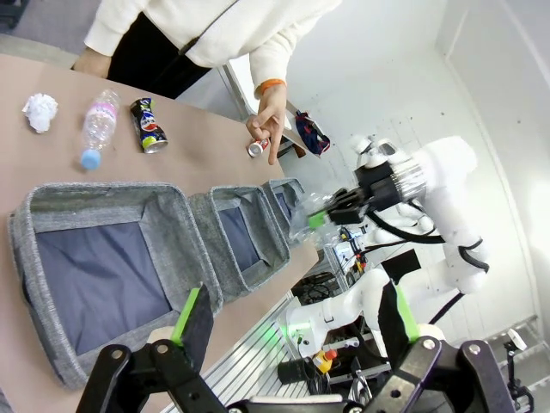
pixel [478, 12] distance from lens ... 198.8 cm
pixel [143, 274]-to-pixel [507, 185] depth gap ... 257.5 cm
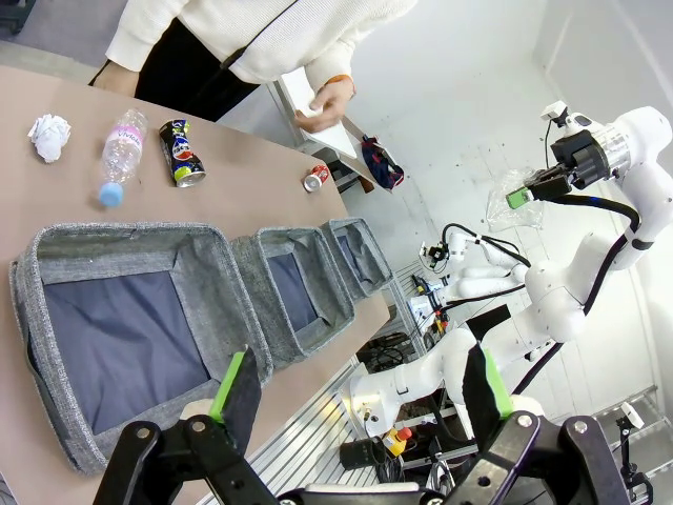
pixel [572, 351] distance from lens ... 331.9 cm
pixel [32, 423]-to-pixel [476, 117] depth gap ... 330.7 cm
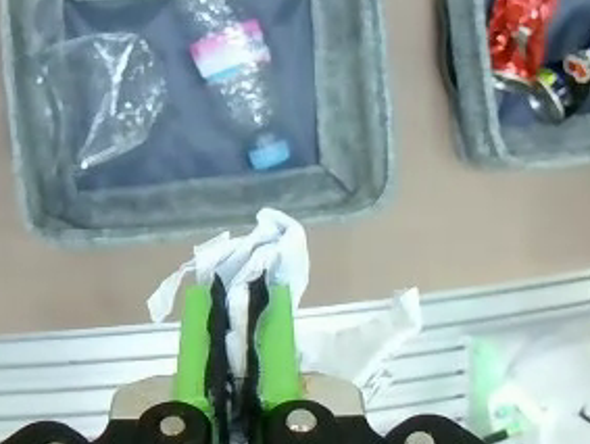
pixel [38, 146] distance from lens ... 54.5 cm
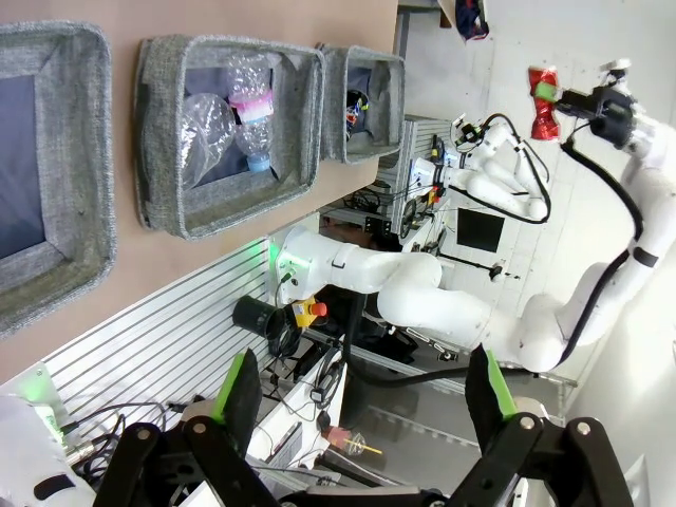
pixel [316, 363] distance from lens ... 119.6 cm
